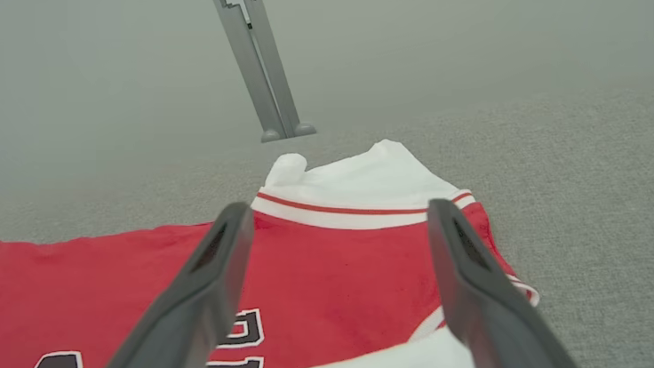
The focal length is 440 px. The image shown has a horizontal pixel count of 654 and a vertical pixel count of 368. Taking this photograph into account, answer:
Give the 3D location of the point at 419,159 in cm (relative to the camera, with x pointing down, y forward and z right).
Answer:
(-2.0, 36.3, 7.7)

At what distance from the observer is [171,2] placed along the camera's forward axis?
0.711 metres

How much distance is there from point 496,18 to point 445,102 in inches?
6.16

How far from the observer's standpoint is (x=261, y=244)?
11.94 inches

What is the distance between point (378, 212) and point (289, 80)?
0.531 metres

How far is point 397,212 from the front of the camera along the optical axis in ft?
0.955

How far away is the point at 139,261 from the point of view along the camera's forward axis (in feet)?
1.075

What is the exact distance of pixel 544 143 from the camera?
34.1 centimetres

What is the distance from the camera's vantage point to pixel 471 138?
37.6 centimetres

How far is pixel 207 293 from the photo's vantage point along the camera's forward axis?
0.081 meters

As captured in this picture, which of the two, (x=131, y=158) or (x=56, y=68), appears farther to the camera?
(x=131, y=158)

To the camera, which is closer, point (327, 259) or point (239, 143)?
point (327, 259)

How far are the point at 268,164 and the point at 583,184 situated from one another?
0.262m

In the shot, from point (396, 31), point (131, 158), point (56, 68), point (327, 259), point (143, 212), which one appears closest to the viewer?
point (327, 259)

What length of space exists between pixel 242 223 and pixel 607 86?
0.428 m

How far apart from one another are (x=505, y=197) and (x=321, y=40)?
517mm

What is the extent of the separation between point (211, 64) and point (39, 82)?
1.111 feet

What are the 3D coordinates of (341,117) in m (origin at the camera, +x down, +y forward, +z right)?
(-0.121, 0.803, 0.028)

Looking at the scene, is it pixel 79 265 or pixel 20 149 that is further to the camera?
pixel 20 149

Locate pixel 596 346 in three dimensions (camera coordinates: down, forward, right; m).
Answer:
(0.074, 0.198, 0.123)

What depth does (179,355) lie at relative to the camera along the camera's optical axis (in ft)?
0.230

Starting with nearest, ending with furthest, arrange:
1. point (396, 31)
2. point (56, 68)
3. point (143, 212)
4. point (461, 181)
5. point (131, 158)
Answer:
point (461, 181) < point (143, 212) < point (396, 31) < point (56, 68) < point (131, 158)

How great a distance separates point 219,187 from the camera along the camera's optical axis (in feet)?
1.336
